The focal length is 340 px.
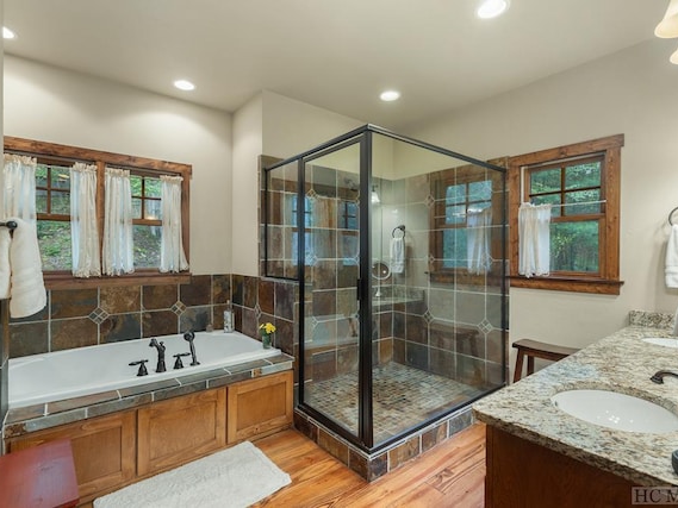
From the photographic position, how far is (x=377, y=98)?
3296 mm

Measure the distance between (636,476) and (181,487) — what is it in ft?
7.33

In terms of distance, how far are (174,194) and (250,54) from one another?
146cm

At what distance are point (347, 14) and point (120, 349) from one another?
10.3 feet

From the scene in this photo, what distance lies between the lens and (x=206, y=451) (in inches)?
92.0

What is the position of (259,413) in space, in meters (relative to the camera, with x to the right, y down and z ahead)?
(-0.62, 1.24, 2.59)

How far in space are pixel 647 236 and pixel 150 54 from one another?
152 inches

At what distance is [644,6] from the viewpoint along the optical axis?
2086 millimetres

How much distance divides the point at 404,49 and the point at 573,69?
143 cm

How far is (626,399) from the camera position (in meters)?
1.32

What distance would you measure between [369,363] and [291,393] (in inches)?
33.9

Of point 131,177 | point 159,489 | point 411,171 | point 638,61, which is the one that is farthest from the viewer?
point 411,171

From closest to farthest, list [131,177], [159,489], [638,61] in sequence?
1. [159,489]
2. [638,61]
3. [131,177]

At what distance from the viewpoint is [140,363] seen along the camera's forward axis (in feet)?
8.95

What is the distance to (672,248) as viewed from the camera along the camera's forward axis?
229 centimetres

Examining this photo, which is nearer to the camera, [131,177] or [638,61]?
[638,61]

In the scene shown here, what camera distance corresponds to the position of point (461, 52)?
255 centimetres

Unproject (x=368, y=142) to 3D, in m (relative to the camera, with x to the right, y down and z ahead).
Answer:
(0.20, -0.75, 2.26)

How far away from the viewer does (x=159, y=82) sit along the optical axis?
114 inches

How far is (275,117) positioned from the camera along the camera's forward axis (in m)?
3.15

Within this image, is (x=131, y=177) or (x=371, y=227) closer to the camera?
(x=371, y=227)

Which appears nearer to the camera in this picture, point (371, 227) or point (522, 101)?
point (371, 227)

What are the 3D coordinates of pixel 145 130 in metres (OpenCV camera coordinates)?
(-1.79, -1.15, 3.06)
